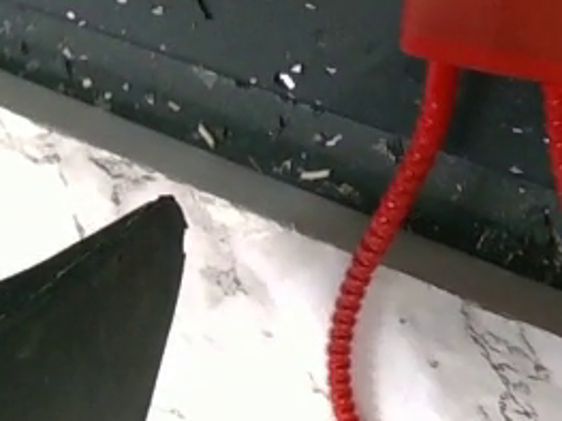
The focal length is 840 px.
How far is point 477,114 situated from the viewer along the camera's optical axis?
15.4 centimetres

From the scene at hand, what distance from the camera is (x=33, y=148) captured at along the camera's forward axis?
0.208m

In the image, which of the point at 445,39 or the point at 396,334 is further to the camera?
the point at 396,334

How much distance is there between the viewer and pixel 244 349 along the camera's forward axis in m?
0.199

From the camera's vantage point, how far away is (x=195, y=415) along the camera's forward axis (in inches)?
8.40

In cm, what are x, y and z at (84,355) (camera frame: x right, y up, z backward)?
(-2.5, -1.9, -11.8)

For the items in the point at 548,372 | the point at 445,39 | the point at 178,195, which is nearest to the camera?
the point at 445,39

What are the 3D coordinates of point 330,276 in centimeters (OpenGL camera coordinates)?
(1.1, -1.4, -18.0)

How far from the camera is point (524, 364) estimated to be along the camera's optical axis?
165 millimetres

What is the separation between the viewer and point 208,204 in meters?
0.189

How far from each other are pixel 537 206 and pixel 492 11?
4.7cm

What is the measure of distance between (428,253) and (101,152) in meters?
0.078

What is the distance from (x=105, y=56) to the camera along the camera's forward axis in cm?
19.1

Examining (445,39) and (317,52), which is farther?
(317,52)

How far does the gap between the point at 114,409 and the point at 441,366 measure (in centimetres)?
7.3

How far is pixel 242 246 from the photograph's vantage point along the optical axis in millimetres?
189

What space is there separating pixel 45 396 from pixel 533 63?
0.082m

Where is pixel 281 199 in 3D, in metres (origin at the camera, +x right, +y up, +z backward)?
(0.000, 0.003, -0.182)

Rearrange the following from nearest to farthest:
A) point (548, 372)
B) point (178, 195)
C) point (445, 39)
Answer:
1. point (445, 39)
2. point (548, 372)
3. point (178, 195)

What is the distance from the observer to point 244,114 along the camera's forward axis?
0.180 metres

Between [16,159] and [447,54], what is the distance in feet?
0.395

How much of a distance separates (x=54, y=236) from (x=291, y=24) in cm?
8.5

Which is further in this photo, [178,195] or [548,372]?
[178,195]
